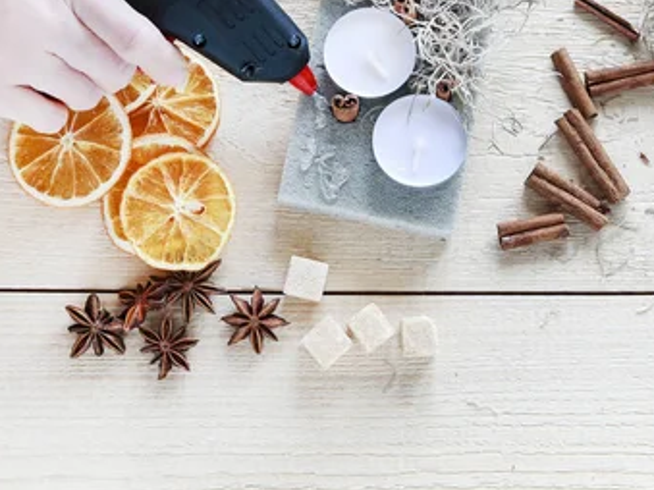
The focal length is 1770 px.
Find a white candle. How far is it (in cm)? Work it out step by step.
Pixel: (419, 141)
Edges: (377, 124), (463, 159)
Span in the image = √((463 - 377)² + (159 - 124)²) = 93 px
Real span ≈ 4.0 cm
Depth = focal length × real span / span in the image = 1770 × 4.0 / 93 = 76.1 cm
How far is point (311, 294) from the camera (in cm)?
75.7
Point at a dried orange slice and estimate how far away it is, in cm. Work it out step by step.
Pixel: (72, 157)
Edges: (18, 180), (128, 132)
Span in the image = √((128 - 18)² + (180 - 132)²) = 120 px
Real span ≈ 5.1 cm
Depth = focal length × real span / span in the image = 1770 × 5.1 / 120 = 75.2 cm
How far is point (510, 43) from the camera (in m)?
0.786
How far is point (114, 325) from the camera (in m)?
0.751
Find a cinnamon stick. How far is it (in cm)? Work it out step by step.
Pixel: (599, 153)
Edges: (570, 108), (626, 195)
Span in the image = √((626 - 570)² + (195 - 108)²) = 103 px
Real span ≈ 4.5 cm
Depth = focal length × real span / span in the image = 1770 × 4.5 / 103 = 77.3 cm
